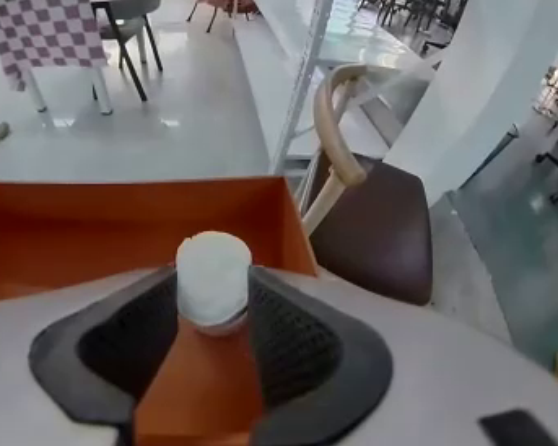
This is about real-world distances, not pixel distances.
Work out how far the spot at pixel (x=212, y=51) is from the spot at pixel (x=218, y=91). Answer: 0.71 m
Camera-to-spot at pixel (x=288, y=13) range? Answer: 0.89 m
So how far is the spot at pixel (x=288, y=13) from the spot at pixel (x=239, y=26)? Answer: 1.39 m
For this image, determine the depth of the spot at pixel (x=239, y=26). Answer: 1.85 m
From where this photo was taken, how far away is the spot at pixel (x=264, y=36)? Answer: 1.79 m
